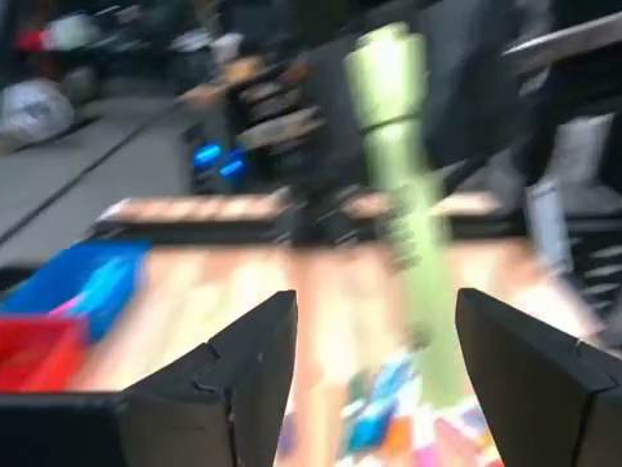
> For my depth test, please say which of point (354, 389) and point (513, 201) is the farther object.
point (513, 201)
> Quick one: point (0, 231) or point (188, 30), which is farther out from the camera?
point (188, 30)
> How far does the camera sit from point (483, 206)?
around 31.3 inches
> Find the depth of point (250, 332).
around 3.1 inches
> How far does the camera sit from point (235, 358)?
around 2.7 inches
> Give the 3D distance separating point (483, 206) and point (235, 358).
around 31.9 inches
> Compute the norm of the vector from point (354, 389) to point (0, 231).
around 113.6 inches
